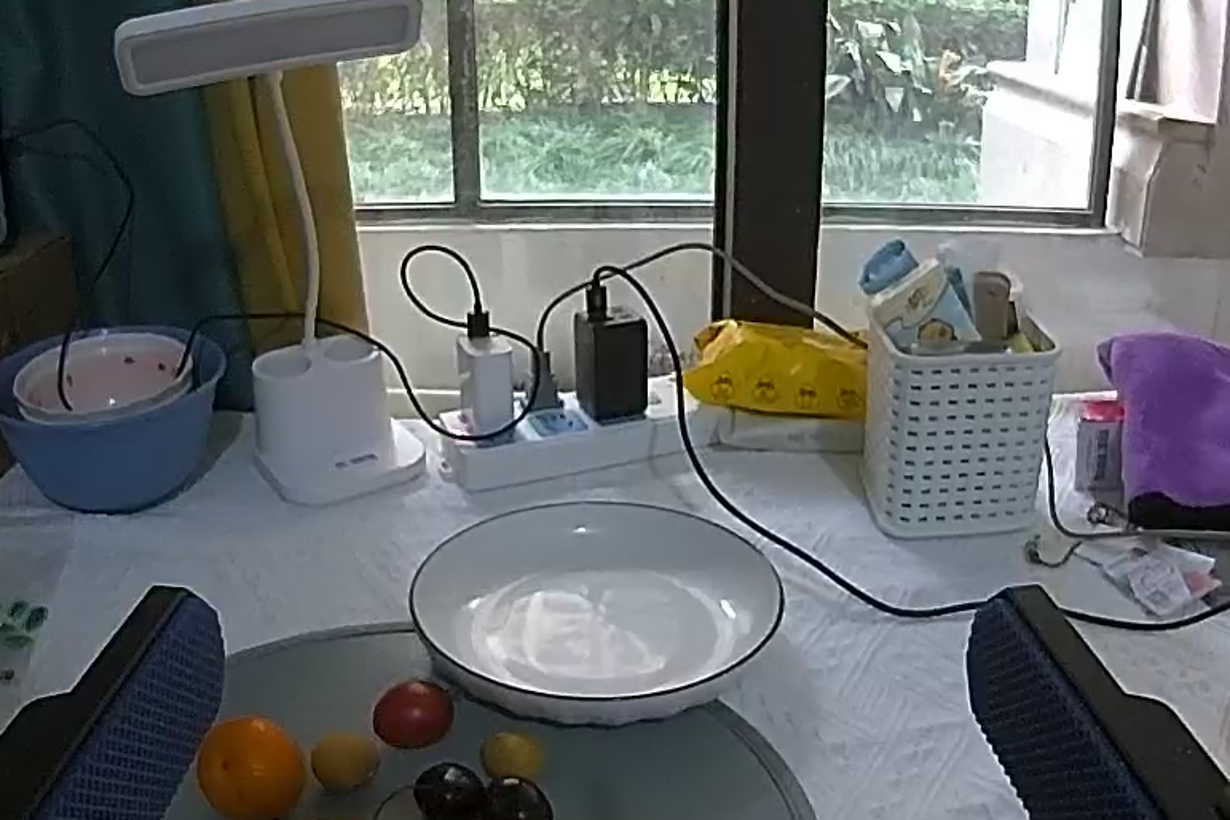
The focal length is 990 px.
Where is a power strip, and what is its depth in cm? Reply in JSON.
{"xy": [555, 441], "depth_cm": 63.1}
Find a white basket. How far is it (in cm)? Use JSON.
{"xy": [954, 433], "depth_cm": 52.0}
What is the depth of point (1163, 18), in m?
2.051
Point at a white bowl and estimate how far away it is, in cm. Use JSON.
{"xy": [573, 613], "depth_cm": 48.0}
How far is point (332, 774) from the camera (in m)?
0.357
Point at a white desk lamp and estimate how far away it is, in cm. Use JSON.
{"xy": [326, 441], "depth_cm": 63.1}
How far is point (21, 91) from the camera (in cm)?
66.3
